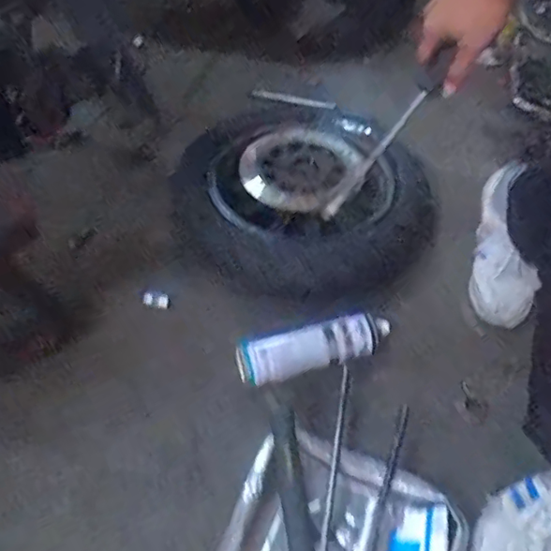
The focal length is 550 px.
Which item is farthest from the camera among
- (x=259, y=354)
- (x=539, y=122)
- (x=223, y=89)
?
(x=223, y=89)

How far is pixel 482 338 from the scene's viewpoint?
2.844ft

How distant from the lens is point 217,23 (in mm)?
1564

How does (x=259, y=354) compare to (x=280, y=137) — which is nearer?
(x=259, y=354)

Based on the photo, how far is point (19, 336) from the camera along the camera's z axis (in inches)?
32.08

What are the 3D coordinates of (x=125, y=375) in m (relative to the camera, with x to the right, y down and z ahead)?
(-0.227, 0.150, 0.830)

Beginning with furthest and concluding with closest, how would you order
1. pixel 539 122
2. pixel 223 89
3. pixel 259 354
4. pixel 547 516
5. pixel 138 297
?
pixel 223 89 → pixel 539 122 → pixel 138 297 → pixel 259 354 → pixel 547 516

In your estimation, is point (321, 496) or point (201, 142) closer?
point (321, 496)

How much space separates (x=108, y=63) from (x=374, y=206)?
26.78 inches

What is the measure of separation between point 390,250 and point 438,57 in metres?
0.368

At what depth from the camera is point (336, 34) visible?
1429 millimetres

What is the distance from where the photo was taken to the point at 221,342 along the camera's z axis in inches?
34.43

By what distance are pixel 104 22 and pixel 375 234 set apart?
702mm

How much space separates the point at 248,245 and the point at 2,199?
585 millimetres

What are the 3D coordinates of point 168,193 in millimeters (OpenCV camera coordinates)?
(-198, -151, 1015)

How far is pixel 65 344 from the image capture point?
0.825 metres

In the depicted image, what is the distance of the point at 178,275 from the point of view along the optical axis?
2.883 feet

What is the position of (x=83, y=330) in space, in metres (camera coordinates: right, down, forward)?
(-0.289, 0.083, 0.830)

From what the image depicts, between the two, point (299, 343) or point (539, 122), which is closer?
point (299, 343)

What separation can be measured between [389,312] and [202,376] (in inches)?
12.69

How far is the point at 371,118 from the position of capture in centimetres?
115.4

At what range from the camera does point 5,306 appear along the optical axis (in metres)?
0.815

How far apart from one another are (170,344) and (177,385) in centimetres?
6.4
